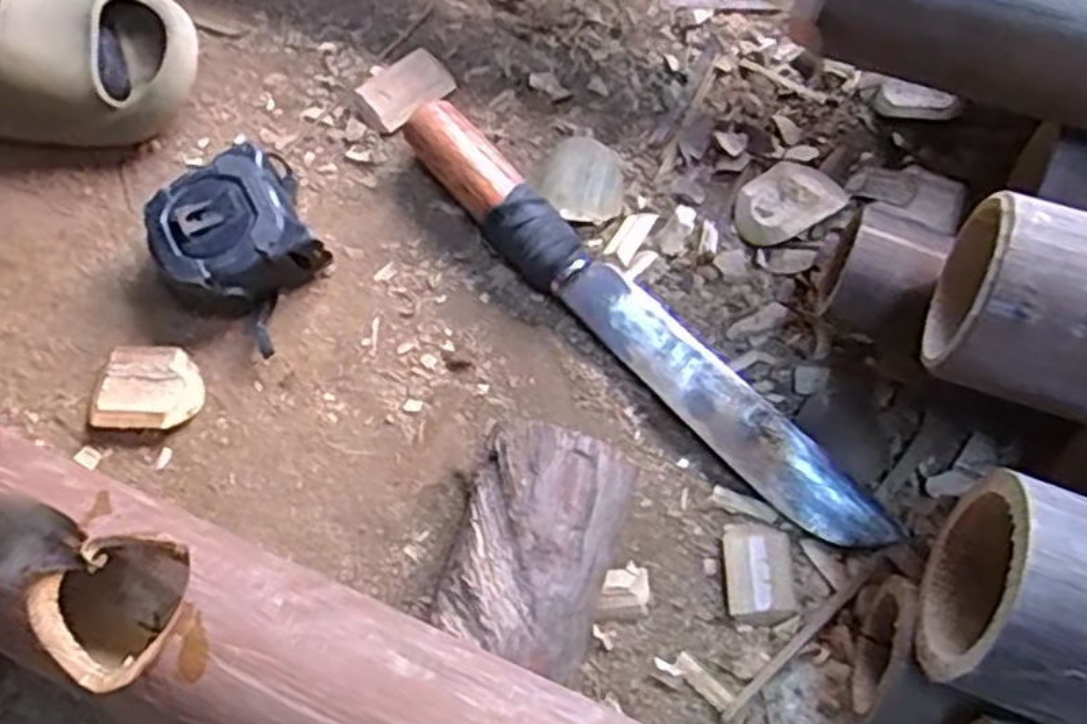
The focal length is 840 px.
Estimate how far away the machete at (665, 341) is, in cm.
45.2
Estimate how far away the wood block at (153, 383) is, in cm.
46.1
